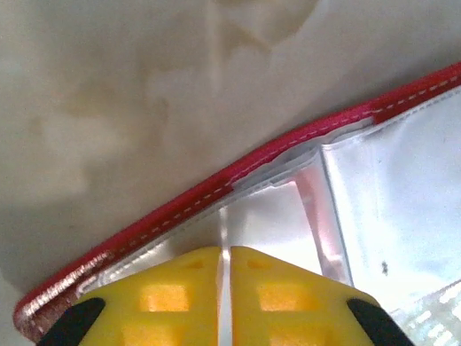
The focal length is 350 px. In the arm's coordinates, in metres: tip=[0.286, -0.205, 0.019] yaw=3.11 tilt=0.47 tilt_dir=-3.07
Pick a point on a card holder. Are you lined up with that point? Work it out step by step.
Card holder: pixel (423, 177)
Spot straight below the gripper: (216, 251)
Gap right in the picture ≈ 0.080 m
Gap up in the picture ≈ 0.007 m
Picture right, in the arm's axes = (cos(yaw), sin(yaw)) = (cos(3.11), sin(3.11)) = (-1.000, 0.032)
Picture up, in the arm's axes = (-sin(yaw), cos(yaw)) = (-0.032, -1.000)
Move = gap right × picture right + gap up × picture up = 0.080 × (-1.000, 0.032) + 0.007 × (-0.032, -1.000) = (-0.080, -0.004) m
New position = tip + move = (0.286, -0.205) + (-0.080, -0.004) = (0.206, -0.209) m
Length of the move = √((-0.080)² + (-0.004)²) = 0.080 m
Lined up (within 0.02 m)? 0.080 ≥ 0.02, so no
